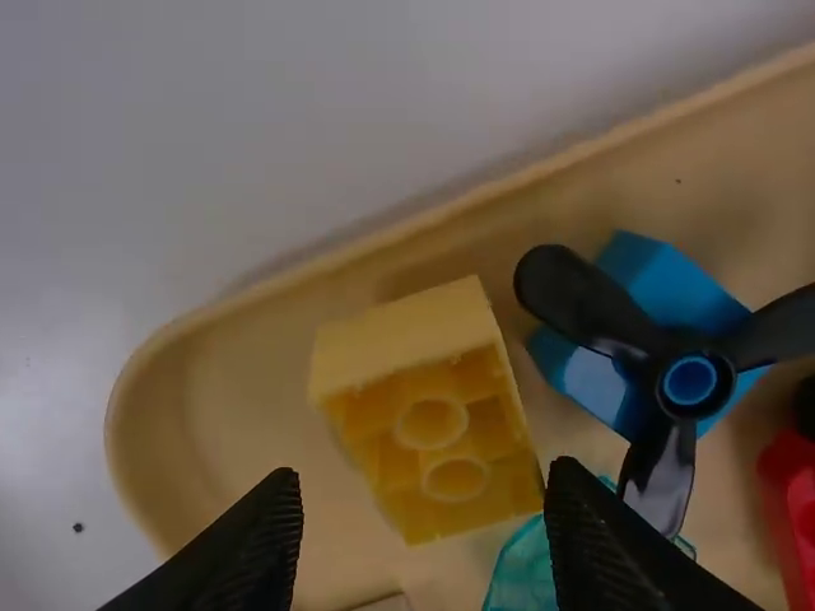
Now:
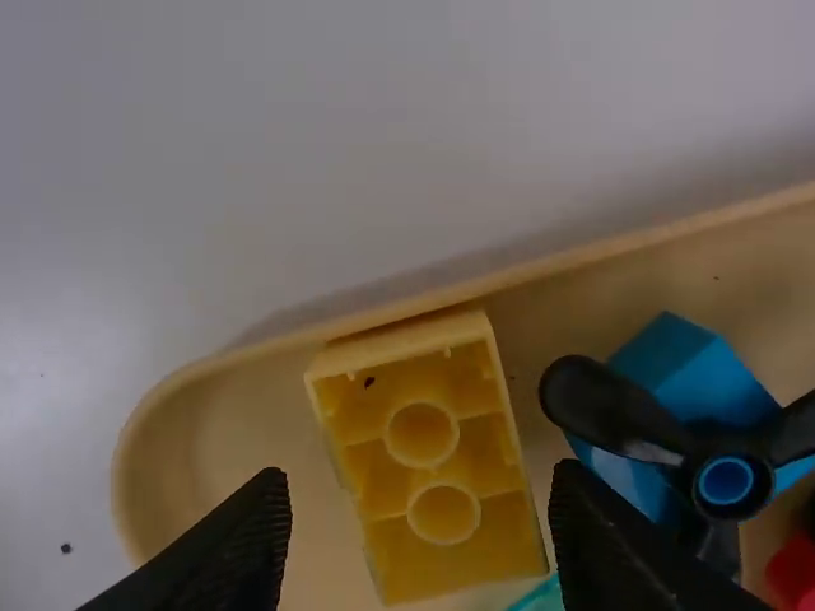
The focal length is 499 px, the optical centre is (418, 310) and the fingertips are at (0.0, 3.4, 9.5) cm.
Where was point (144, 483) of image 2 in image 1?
[141, 449]
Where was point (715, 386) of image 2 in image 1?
[687, 296]
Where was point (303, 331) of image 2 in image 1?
[287, 273]
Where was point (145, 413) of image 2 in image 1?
[133, 375]
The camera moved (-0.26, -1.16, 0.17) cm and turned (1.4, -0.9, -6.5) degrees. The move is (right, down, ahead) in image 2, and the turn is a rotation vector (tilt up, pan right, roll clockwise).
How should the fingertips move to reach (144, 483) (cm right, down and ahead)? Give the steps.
Same point in image 1: (141, 449)
Lens distortion: small
Without the rotation = (141, 449) rotated by (-1.4, 0.9, 6.5) degrees = (135, 429)
Disparity in y = 429 − 483 = -54 px
Pixels from centre = 429 − 310 = 119 px
Depth = (focal length × move down − pixels from centre × move ahead) ÷ disparity = (499 × (-1.16) − 119 × 0.17) ÷ (-54) = (-578.84 − 20.23) ÷ (-54) = -599.07 ÷ (-54) = 11.1 cm
Right of the camera = (x − centre x) × depth ÷ focal length = (144 − 418) × 11.1 ÷ 499 = -6.1 cm
Down from the camera = (y − centre y) × depth ÷ focal length = (483 − 310) × 11.1 ÷ 499 = 3.8 cm
From the fingertips = (right, down, depth) − fingertips = (-6.1, 3.8, 11.1) − (0.0, 3.4, 9.5) = (-6.1, 0.4, 1.6) cm
Is that point where the fingertips would close? no
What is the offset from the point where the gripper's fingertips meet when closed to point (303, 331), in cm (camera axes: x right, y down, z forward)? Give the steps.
Same point in image 1: (287, 273)
Lens distortion: small
Without the rotation = (287, 273) rotated by (-1.4, 0.9, 6.5) degrees = (300, 271)
Disparity in y = 271 − 331 = -60 px
Pixels from centre = 271 − 310 = -39 px
Depth = (focal length × move down − pixels from centre × move ahead) ÷ disparity = (499 × (-1.16) − (-39) × 0.17) ÷ (-60) = (-578.84 − (-6.63)) ÷ (-60) = -572.21 ÷ (-60) = 9.5 cm
Right of the camera = (x − centre x) × depth ÷ focal length = (303 − 418) × 9.5 ÷ 499 = -2.2 cm
Down from the camera = (y − centre y) × depth ÷ focal length = (331 − 310) × 9.5 ÷ 499 = 0.4 cm
From the fingertips = (right, down, depth) − fingertips = (-2.2, 0.4, 9.5) − (0.0, 3.4, 9.5) = (-2.2, -3.0, 0.0) cm
Is that point where the fingertips would close? no
